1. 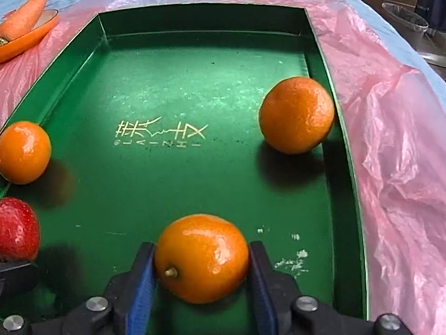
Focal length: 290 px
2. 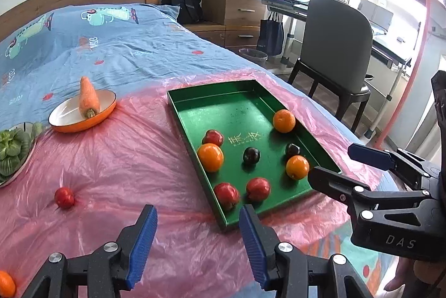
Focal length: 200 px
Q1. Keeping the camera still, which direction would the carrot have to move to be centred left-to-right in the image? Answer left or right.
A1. right

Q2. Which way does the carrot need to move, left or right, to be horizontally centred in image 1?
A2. right

